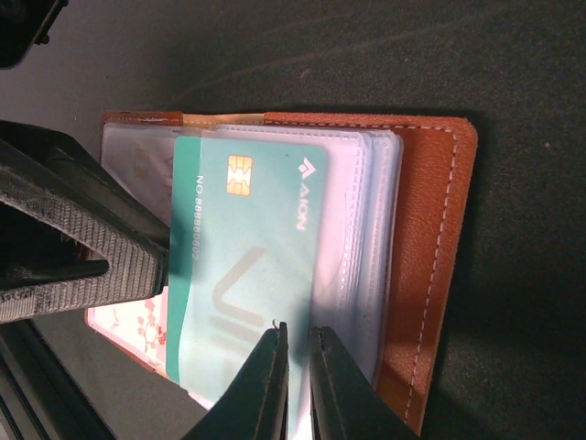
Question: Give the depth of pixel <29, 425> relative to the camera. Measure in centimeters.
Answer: 23.1 centimeters.

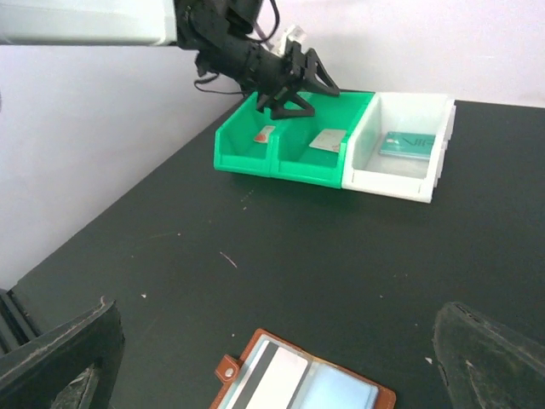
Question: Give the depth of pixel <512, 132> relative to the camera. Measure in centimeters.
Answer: 51.2 centimeters.

